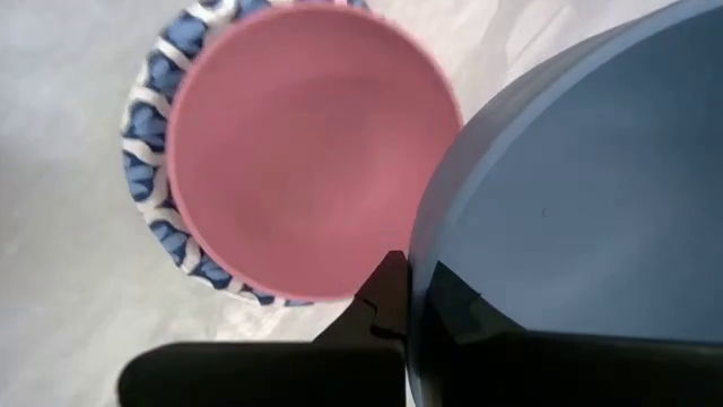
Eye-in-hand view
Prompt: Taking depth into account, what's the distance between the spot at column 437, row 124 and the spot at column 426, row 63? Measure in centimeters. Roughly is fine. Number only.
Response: 4

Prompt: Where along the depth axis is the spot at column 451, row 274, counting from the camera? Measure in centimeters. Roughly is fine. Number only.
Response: 9

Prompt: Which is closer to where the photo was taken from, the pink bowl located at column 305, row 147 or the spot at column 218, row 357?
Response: spot at column 218, row 357

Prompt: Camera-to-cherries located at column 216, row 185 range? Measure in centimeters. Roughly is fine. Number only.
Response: not found

